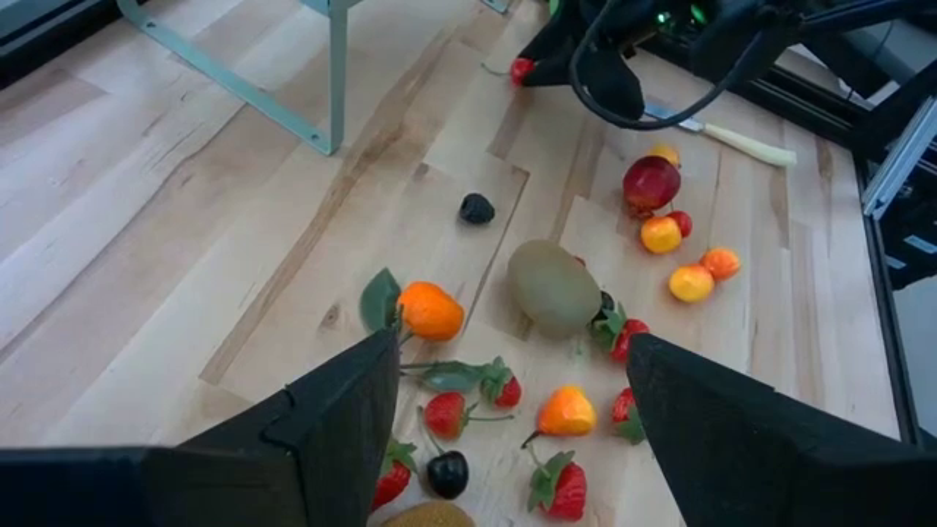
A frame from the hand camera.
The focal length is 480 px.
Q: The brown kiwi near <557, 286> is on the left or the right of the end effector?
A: Looks like right.
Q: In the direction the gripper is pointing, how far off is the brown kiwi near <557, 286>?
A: I'd say 19.9cm.
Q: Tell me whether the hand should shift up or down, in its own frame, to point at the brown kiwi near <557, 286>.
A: You'd move down.
